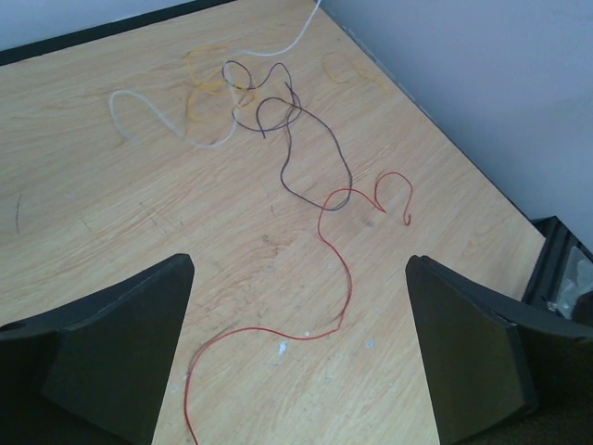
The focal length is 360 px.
Query: Of the point at 377,271 and the point at 545,41, which has the smaller depth?
Result: The point at 377,271 is closest.
Query: Q: distance between the point at 97,186 and the point at 545,41?
Result: Estimated: 70.6cm.
Query: Please tell me the depth of the point at 553,355 as seen from the camera.
Result: Maybe 6.2cm.
Query: does the point at 548,41 sit further than 79cm away from the lens
(yes/no)
Result: no
Query: From where this photo was taken, how far away is the point at 462,133?
Result: Depth: 76.1cm.
Query: Find the real distance, not the image one, between the point at 462,133 and the point at 548,41.
Result: Best guess: 21.5cm.
Query: Work out how far the point at 97,186 is from the camera's viewpoint.
Result: The point at 97,186 sits about 40.0cm away.
